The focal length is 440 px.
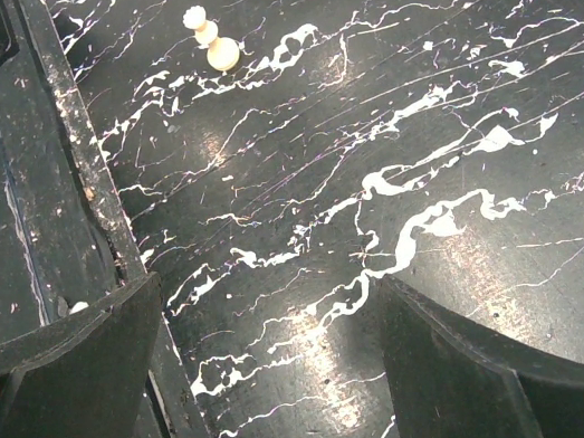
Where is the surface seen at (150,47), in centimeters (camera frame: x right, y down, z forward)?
(-12.3, -14.8, 37.4)

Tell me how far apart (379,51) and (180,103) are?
0.521ft

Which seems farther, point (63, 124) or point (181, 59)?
point (63, 124)

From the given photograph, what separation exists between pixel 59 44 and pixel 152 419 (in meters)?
0.352

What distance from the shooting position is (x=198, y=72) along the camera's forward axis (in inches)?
13.92

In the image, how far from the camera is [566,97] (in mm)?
269

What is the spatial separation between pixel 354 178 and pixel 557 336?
14.8 centimetres

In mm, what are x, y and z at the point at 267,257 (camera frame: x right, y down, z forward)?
(-17, 27, 302)

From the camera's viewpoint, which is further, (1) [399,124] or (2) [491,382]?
(1) [399,124]

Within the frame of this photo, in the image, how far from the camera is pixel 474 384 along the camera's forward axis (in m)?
0.078

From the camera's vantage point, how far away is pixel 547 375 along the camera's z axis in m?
0.067

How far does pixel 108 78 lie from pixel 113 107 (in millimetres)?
30

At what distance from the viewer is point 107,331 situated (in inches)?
3.84

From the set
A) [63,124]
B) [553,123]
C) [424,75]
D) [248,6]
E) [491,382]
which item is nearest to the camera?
[491,382]

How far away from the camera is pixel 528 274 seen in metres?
0.254

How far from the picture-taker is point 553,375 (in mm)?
67

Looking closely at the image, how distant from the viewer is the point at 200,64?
1.163 feet

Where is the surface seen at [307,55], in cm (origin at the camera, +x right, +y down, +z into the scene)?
(1.1, -12.1, 32.7)

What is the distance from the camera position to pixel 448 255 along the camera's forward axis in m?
0.269

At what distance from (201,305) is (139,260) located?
0.066m

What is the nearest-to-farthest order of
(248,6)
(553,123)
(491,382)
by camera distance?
(491,382)
(553,123)
(248,6)

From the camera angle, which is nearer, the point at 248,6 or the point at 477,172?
the point at 477,172

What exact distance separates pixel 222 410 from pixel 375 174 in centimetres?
18.7
